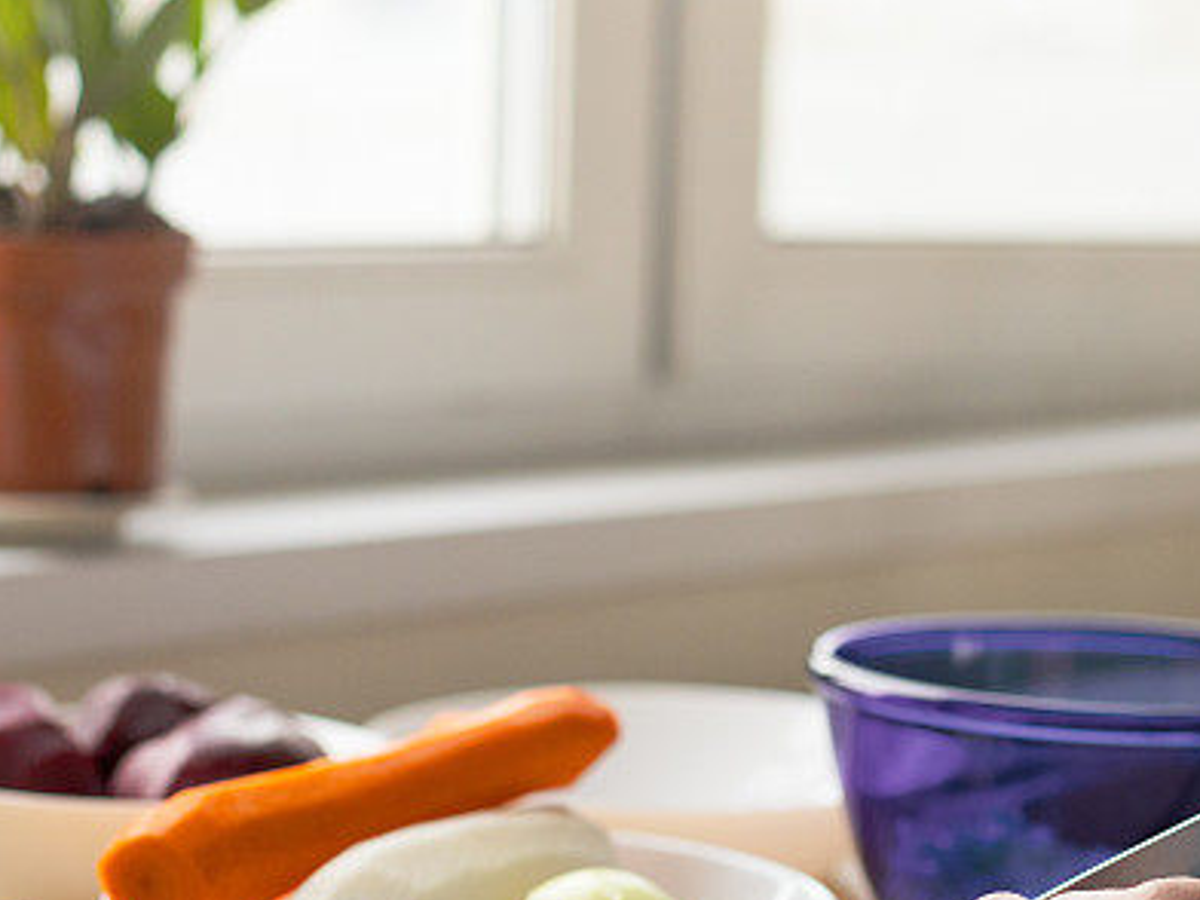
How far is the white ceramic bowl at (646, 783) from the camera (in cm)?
126.1
